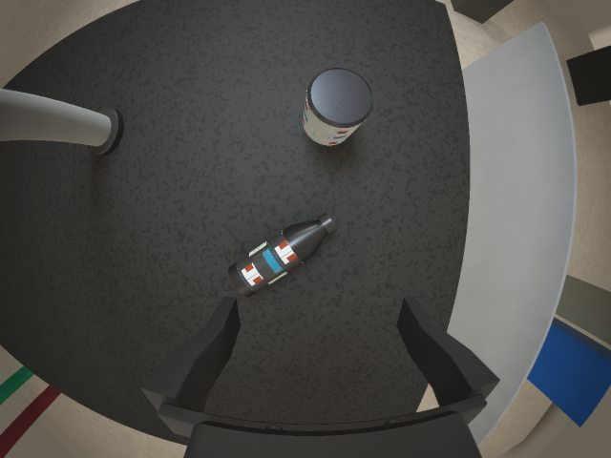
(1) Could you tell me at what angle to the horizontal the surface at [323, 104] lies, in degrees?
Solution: 0 degrees
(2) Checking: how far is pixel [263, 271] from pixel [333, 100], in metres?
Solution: 0.22 meters
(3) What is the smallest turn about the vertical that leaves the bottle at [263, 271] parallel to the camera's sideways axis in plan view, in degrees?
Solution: 34 degrees
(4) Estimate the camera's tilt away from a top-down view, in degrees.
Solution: 9 degrees
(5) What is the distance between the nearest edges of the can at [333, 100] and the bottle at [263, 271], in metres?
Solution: 0.10 meters
